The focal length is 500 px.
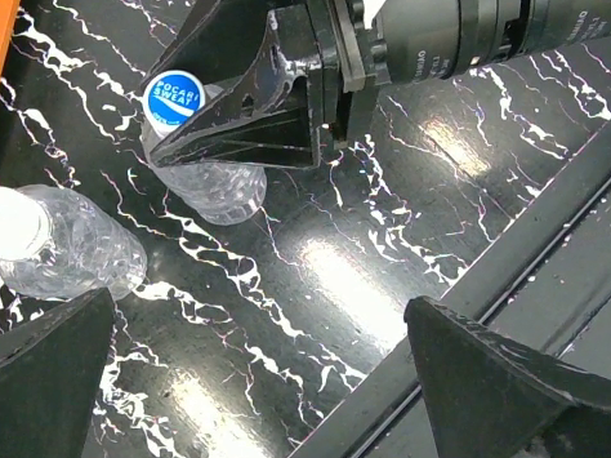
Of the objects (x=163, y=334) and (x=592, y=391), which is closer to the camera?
(x=592, y=391)

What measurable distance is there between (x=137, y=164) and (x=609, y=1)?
358 mm

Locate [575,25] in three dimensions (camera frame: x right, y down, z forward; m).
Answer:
(0.097, -0.074, 0.189)

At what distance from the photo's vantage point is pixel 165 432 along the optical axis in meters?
0.40

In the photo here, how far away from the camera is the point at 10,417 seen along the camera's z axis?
87 mm

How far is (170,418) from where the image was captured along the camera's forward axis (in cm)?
40.4

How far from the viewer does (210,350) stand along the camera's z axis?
41.6cm

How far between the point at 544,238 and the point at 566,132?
102mm

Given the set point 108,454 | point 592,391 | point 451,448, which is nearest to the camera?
point 592,391

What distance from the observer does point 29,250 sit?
0.23 meters

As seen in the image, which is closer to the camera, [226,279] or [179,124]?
[179,124]

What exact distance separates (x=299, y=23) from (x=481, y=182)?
1.144 feet

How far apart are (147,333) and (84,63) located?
25.0 centimetres

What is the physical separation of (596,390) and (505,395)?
1.7 cm

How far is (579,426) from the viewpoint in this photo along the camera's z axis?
7.6cm

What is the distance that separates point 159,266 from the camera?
423 mm

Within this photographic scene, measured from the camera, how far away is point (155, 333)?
41.3cm

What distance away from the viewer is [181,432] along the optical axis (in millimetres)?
403

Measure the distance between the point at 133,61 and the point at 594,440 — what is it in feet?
1.51

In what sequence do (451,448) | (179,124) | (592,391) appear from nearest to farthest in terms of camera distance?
(592,391), (451,448), (179,124)

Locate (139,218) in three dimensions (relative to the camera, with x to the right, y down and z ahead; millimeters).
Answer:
(-144, -9, 426)

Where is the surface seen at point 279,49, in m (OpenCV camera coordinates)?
(-0.008, -0.055, 0.153)

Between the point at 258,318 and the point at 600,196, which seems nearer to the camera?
the point at 258,318
